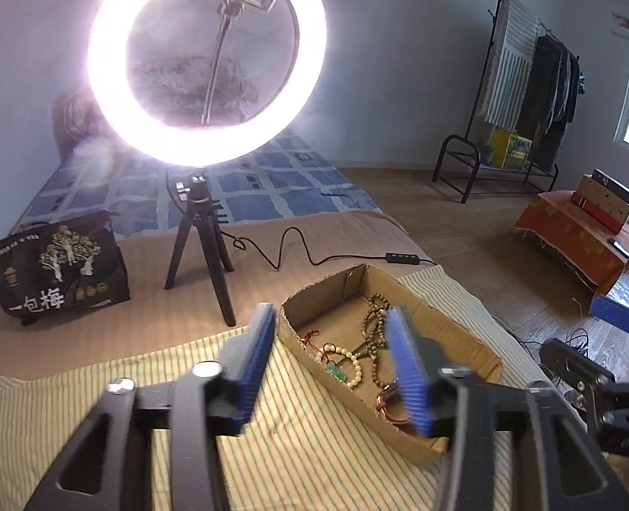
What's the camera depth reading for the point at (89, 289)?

About 339 millimetres.

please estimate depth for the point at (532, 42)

About 1307 millimetres.

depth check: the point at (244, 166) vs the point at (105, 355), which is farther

The point at (244, 166).

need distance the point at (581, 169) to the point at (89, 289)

About 3341 millimetres.

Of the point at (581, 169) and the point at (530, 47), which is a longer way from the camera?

The point at (581, 169).

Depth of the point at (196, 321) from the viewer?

About 404 millimetres.

